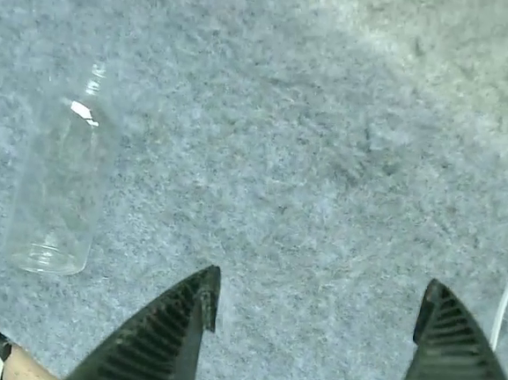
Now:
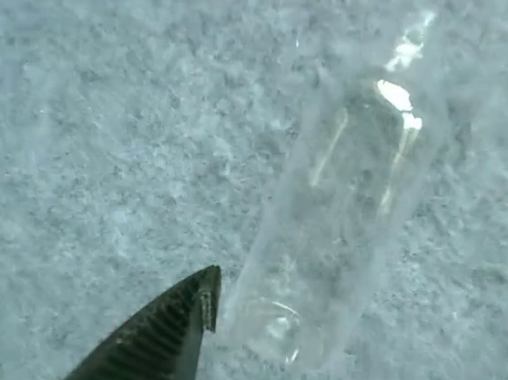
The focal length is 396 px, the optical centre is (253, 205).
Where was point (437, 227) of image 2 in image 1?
[149, 190]
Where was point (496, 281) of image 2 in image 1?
[186, 220]
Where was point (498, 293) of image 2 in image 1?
[188, 227]
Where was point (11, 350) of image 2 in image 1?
out of view
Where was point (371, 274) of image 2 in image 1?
[113, 225]
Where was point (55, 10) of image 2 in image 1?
out of view
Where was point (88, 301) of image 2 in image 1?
out of view
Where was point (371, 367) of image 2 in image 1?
[121, 286]
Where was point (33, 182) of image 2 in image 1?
out of view
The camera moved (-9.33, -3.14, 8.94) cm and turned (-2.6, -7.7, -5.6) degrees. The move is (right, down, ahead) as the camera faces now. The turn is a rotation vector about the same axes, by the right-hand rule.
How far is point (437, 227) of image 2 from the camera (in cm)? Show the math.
Same point in image 1: (149, 190)
Lens distortion: small
Without the rotation = (149, 190) rotated by (2.6, 7.7, 5.6) degrees = (207, 165)
Disparity in x = 207 - 437 = -230 px
Pixels from centre = 207 - 253 = -46 px
Depth = (focal length * move right - pixels from centre * move ahead) / disparity = (396 * (-9.33) - (-46) * 8.94) / (-230) = (-3694.68 - (-411.24)) / (-230) = -3283.44 / (-230) = 14.3 cm
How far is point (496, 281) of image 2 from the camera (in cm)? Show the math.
Same point in image 1: (186, 220)
Lens distortion: small
Without the rotation = (186, 220) rotated by (2.6, 7.7, 5.6) degrees = (240, 198)
Disparity in x = 240 - 496 = -256 px
Pixels from centre = 240 - 253 = -13 px
Depth = (focal length * move right - pixels from centre * move ahead) / disparity = (396 * (-9.33) - (-13) * 8.94) / (-256) = (-3694.68 - (-116.22)) / (-256) = -3578.46 / (-256) = 14.0 cm
